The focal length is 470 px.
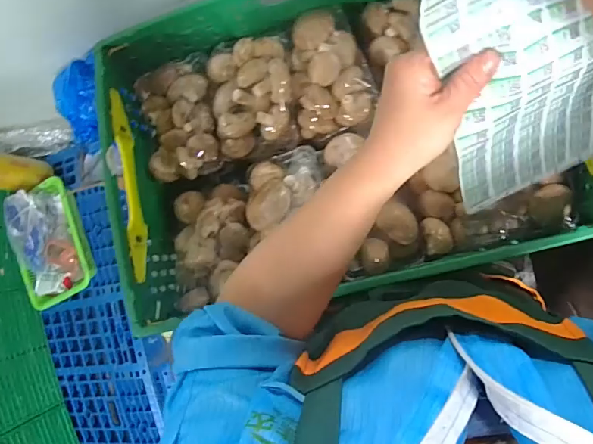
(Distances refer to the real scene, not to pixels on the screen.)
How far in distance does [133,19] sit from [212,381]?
84.2 centimetres

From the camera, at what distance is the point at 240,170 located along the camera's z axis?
71.6 cm

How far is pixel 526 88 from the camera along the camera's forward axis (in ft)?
0.91

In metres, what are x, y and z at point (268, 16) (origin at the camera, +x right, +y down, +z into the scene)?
(-0.050, -0.297, 0.631)

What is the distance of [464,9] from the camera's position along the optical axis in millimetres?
232

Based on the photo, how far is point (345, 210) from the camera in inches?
12.08

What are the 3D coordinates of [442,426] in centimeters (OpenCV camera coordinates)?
(6.8, 10.0, 20.4)

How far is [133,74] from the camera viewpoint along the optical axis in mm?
637

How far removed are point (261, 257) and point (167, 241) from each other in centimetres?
38.7

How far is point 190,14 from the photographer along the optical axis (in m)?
0.59

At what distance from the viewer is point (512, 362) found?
0.790ft

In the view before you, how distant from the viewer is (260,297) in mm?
339

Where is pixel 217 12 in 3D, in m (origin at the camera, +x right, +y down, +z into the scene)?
(-0.120, -0.289, 0.601)

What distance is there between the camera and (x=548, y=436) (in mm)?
171
